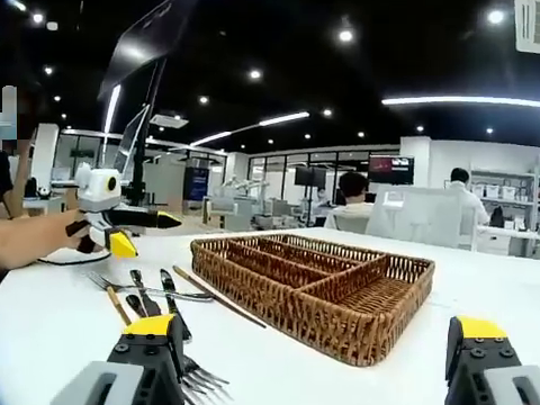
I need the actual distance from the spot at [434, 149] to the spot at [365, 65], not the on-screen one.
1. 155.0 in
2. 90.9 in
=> 2.
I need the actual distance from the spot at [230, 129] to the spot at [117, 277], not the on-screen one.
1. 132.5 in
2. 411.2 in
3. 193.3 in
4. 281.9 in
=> 3.
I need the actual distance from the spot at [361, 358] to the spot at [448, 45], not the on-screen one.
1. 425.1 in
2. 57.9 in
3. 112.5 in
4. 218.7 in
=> 3.
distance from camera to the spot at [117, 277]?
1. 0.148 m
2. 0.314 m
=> 2.
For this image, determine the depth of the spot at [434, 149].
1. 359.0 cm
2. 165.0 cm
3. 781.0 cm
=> 1.
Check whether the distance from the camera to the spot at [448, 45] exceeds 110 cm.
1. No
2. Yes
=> 2.
